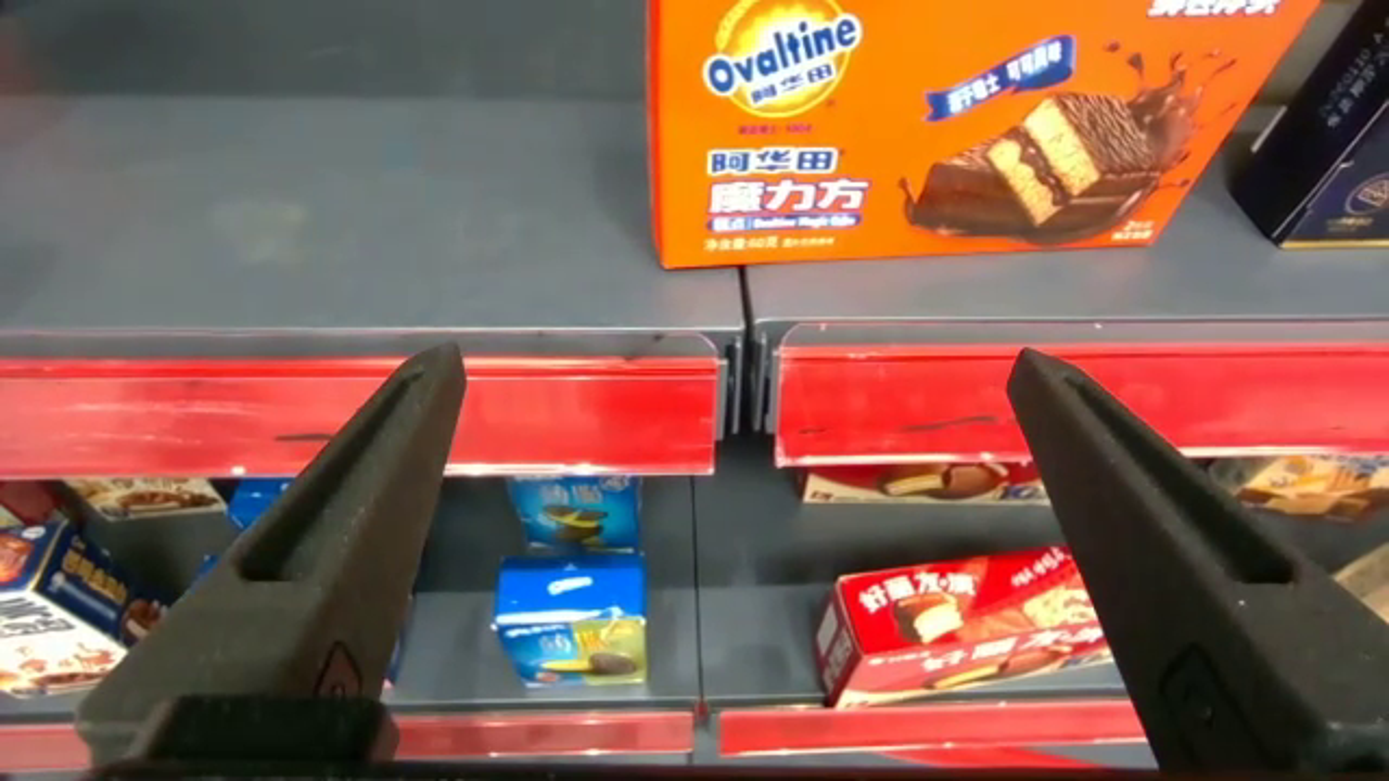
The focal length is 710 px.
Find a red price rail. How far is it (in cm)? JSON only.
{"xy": [1227, 328], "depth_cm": 22.6}
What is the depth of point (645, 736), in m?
0.533
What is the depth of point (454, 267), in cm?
24.0
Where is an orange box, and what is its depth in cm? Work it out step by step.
Pixel: (880, 129)
Edge pixels: (652, 134), (1225, 134)
Size in pixels = 1225 - 652 = 573 px
Physical size ≈ 17.5 cm
Depth = focal length · physical size / size in pixels = 710 · 17.5 / 573 = 21.7 cm
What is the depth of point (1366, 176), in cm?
23.2
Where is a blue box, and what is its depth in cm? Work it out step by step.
Pixel: (571, 597)
Edge pixels: (493, 622), (643, 618)
Size in pixels = √((643 - 493)² + (622 - 618)²) = 150 px
Physical size ≈ 9.4 cm
Depth = focal length · physical size / size in pixels = 710 · 9.4 / 150 = 44.5 cm
